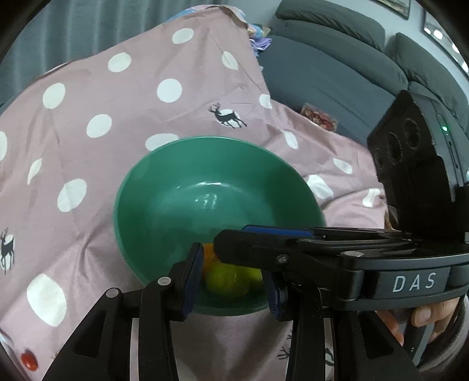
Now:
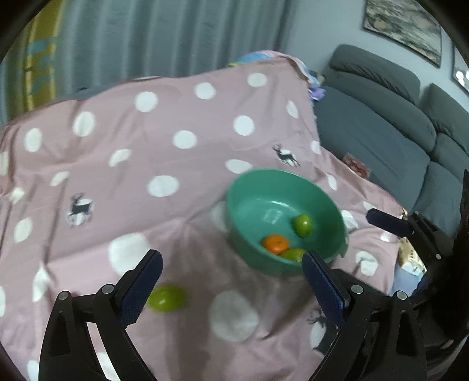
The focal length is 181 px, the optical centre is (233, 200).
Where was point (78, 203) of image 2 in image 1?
[5, 242]
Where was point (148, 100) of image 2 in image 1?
[56, 94]
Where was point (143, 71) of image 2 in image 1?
[65, 62]
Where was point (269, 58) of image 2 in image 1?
[198, 11]
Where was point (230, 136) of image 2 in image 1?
[153, 107]
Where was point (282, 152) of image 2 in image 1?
[221, 113]
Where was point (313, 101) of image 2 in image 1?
[257, 51]
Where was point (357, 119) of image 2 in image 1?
[314, 66]
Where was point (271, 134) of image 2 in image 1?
[205, 93]
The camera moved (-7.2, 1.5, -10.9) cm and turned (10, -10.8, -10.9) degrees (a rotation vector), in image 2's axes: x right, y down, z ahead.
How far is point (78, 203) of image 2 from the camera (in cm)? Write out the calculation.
In image 1: (5, 242)
Lens distortion: too large to triangulate
Estimated depth ≈ 28.2 cm
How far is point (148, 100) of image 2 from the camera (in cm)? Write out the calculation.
In image 1: (56, 94)
Lens distortion: too large to triangulate
Estimated depth ≈ 43.8 cm
